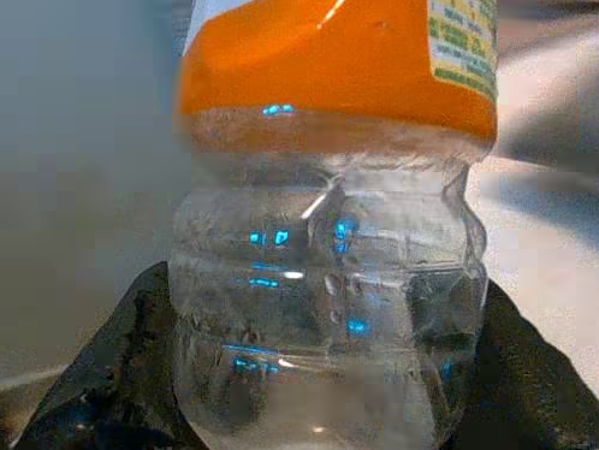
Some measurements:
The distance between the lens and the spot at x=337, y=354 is 67 millimetres.
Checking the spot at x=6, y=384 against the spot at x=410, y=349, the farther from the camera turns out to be the spot at x=6, y=384.
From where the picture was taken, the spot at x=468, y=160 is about 73 millimetres away.
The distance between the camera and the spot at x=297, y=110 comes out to 60 millimetres.
